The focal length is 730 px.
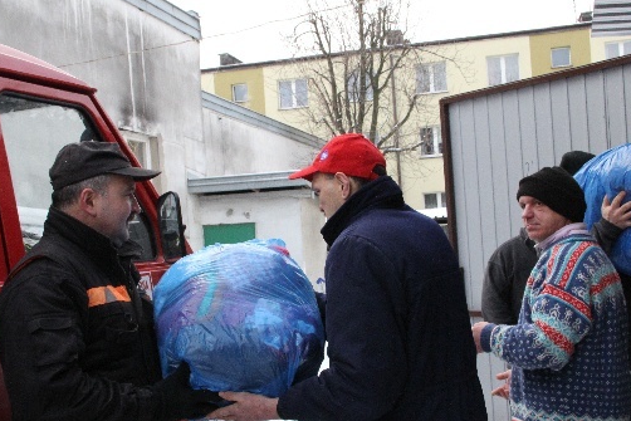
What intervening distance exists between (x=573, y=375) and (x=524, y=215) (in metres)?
0.66

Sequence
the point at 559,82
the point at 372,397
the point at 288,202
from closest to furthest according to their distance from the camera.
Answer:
the point at 372,397 < the point at 559,82 < the point at 288,202

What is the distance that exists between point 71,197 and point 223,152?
14.6m

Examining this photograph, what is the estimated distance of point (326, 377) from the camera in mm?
1960

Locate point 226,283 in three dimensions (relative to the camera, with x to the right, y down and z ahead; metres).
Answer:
(-0.26, 0.22, 2.17)

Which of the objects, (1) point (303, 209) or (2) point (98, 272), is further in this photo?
(1) point (303, 209)

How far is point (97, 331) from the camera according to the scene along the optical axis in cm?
211

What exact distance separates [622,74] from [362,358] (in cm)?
301

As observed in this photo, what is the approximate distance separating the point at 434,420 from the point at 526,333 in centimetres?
77

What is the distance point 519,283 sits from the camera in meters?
3.94

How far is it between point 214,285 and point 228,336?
6.6 inches

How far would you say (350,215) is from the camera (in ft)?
7.10

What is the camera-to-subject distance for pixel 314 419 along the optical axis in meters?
1.96

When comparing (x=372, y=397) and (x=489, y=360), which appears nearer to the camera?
(x=372, y=397)

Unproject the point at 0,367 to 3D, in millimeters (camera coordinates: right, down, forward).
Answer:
(-966, 482, 2224)

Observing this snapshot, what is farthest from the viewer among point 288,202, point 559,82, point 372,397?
point 288,202

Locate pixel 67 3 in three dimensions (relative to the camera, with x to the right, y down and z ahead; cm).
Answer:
(-336, -281, 997)

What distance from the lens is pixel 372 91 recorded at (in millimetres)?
23318

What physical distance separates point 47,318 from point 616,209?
2319 millimetres

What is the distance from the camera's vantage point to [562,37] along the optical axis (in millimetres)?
29029

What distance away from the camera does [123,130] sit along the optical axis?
1139 centimetres

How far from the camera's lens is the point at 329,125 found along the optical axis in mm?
23656

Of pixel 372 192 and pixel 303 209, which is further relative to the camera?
pixel 303 209
